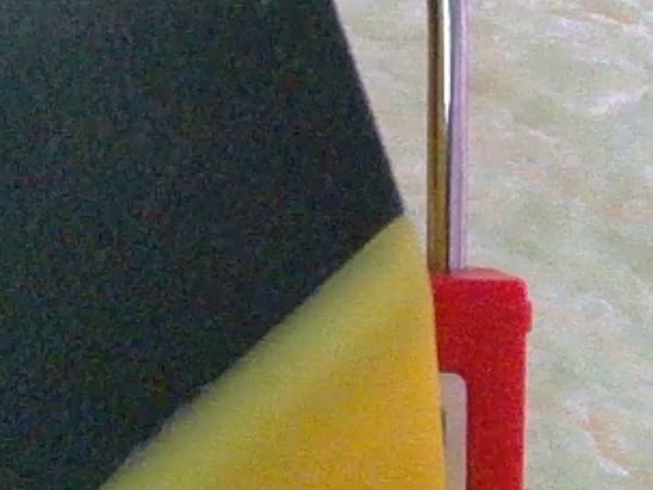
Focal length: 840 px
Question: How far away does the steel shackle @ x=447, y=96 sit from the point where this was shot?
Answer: Approximately 8.8 centimeters

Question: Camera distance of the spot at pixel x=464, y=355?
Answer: Approximately 7.5 centimeters

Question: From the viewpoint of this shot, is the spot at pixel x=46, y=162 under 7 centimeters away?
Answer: Yes

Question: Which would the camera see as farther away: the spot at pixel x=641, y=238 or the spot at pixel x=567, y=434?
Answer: The spot at pixel x=641, y=238

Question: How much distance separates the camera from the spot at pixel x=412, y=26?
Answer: Approximately 49.9 centimeters

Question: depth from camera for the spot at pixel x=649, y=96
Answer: Approximately 46.1 centimeters

